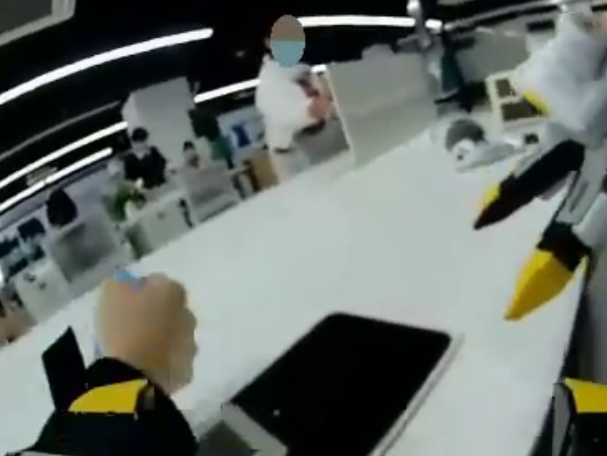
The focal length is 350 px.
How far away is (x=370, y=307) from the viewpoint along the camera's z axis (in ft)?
1.28

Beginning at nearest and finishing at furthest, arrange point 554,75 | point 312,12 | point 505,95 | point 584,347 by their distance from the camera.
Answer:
point 554,75 < point 584,347 < point 505,95 < point 312,12

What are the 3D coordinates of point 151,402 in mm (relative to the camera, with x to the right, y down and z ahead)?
(-52, 56, 98)

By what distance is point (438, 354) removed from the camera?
0.27 m

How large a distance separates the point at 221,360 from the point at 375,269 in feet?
0.77

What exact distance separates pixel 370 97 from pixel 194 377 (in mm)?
1136

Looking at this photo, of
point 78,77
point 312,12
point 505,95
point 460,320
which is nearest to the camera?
point 460,320

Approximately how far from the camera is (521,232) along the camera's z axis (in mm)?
400

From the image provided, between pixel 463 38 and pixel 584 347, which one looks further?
pixel 463 38

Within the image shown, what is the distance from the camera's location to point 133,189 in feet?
10.75

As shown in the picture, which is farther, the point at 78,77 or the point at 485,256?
the point at 78,77

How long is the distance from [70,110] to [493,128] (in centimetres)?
608.1

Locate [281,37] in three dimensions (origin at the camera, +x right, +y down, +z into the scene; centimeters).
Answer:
(-13.8, -96.9, 161.2)

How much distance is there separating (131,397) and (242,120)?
6600 millimetres

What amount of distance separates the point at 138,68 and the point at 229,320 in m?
5.53

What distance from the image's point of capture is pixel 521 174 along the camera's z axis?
0.26 meters

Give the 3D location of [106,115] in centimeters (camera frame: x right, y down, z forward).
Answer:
(-367.2, -203.8, 552.6)

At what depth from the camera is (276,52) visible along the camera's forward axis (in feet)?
5.31

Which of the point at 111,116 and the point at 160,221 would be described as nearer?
the point at 160,221

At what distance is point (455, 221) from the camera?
513 mm

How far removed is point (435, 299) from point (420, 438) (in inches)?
6.97

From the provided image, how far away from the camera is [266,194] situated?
1346 mm

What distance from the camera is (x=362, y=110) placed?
1.20 metres
